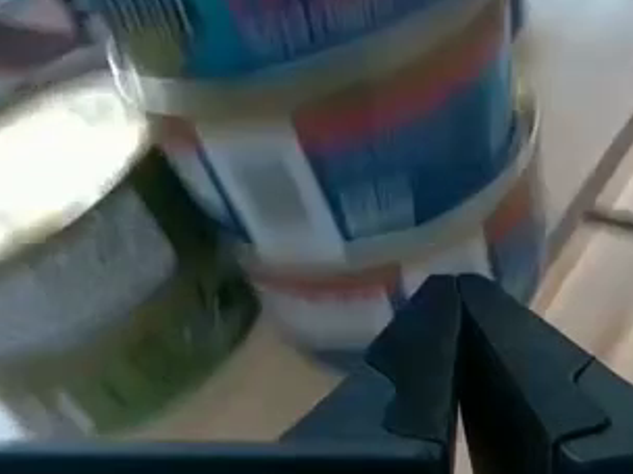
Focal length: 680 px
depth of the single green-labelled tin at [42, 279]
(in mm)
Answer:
about 155 mm
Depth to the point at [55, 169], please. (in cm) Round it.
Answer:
about 17 cm
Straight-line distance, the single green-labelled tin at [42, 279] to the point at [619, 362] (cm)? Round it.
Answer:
about 26 cm
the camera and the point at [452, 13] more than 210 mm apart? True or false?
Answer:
false
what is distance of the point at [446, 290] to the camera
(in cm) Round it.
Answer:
about 10 cm
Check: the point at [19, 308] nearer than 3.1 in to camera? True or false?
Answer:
false
